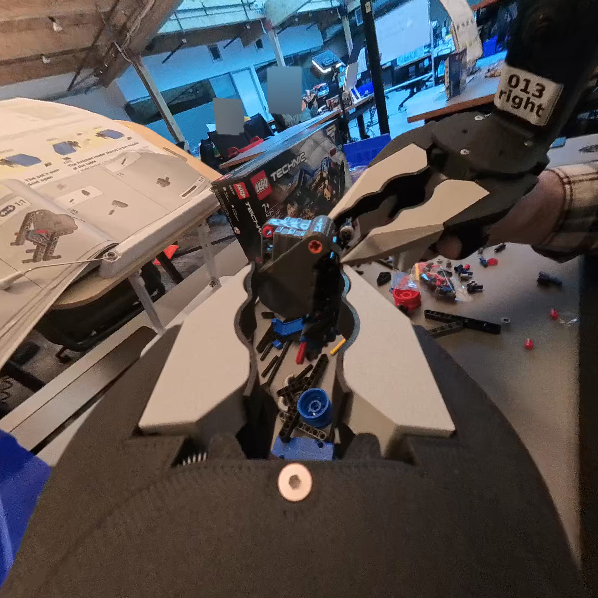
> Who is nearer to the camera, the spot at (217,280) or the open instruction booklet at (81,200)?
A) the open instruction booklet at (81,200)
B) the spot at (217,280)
A)
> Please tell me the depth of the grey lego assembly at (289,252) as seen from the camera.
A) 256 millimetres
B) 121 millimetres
B)
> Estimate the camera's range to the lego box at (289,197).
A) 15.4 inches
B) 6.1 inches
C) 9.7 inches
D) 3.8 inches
A)
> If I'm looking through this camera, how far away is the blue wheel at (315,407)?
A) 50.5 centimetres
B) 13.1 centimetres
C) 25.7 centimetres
C)
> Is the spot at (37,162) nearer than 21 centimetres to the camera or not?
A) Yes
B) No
B)
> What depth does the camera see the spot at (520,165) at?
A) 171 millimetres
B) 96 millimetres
A)
